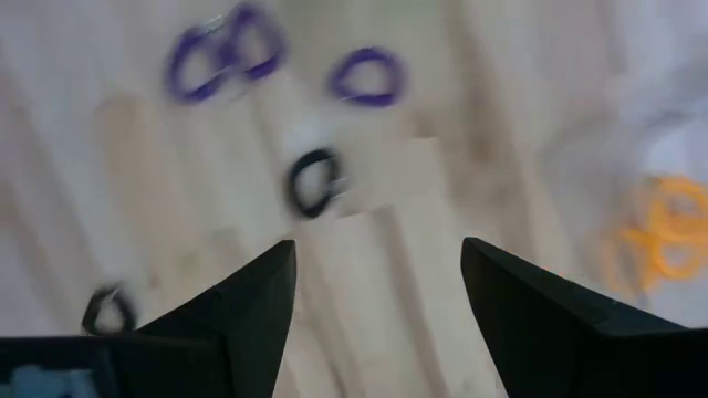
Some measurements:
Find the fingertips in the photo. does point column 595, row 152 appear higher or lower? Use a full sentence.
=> Point column 595, row 152 is higher in the photo.
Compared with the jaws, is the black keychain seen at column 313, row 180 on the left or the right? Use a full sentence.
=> Aligning the TCP with the black keychain seen at column 313, row 180 requires a shift to the left.
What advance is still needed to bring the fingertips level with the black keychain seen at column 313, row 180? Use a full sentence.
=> The axial distance from the jaws to the black keychain seen at column 313, row 180 is 18.3 centimeters.
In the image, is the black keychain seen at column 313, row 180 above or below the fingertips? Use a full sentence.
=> In the image, the black keychain seen at column 313, row 180 is above the fingertips.
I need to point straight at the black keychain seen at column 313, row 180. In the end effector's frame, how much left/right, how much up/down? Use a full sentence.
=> The sideways and vertical offset from the gripper's axis to the black keychain seen at column 313, row 180 is 4.2 centimeters to the left and 3.5 centimeters down.
